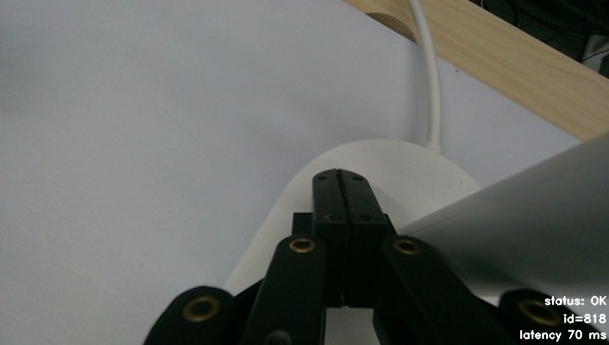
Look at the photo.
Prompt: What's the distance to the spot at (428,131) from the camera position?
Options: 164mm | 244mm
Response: 164mm

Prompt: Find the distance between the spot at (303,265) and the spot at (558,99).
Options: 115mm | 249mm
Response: 249mm

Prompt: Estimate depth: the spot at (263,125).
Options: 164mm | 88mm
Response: 164mm

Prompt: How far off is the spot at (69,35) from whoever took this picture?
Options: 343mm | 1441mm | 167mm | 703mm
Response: 167mm

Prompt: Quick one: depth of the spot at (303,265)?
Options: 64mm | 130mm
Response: 64mm

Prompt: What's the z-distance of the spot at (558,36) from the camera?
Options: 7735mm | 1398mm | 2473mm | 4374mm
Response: 1398mm

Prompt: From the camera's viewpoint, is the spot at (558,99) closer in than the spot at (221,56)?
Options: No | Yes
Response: No

